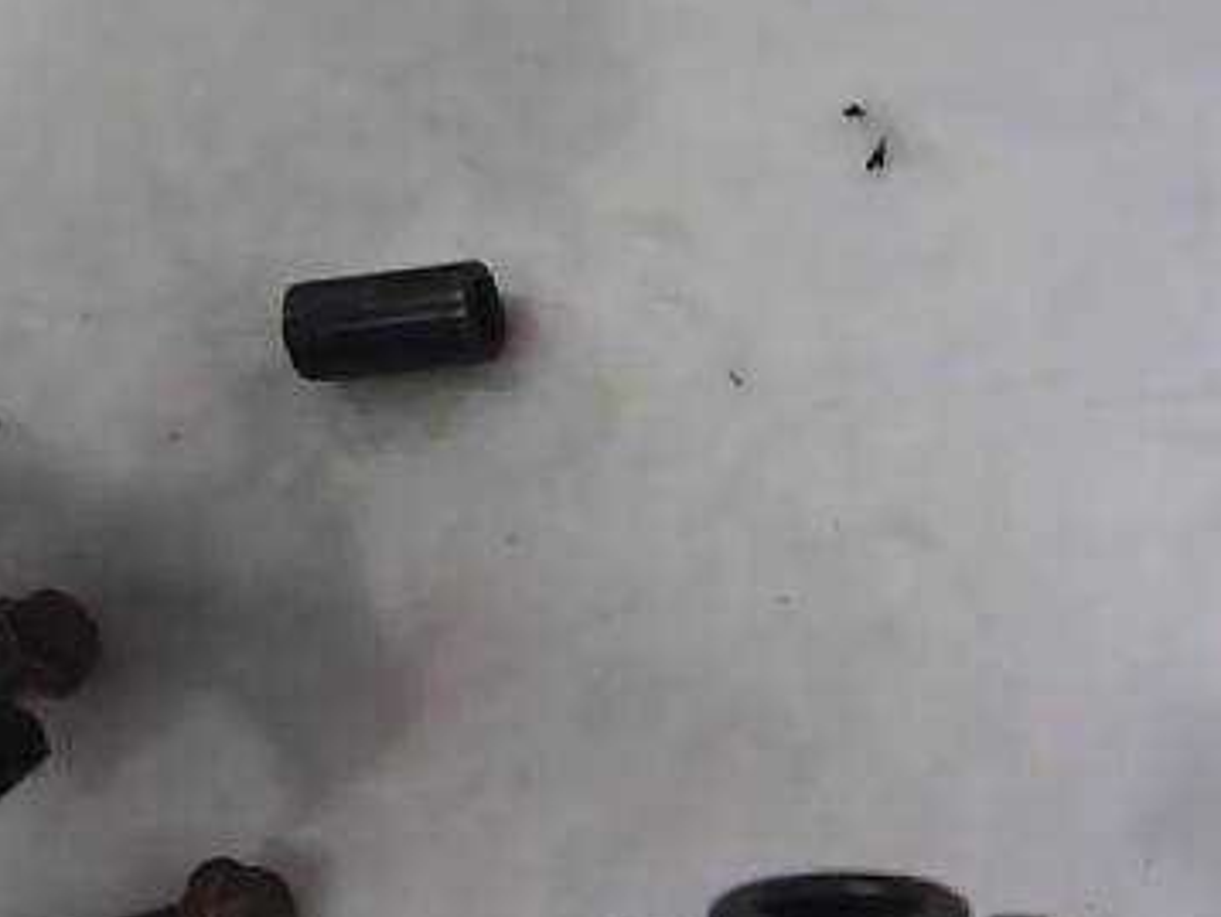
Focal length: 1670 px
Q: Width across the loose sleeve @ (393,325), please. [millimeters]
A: Looks like 16 mm.
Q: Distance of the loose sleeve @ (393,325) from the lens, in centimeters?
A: Its depth is about 26.8 cm.
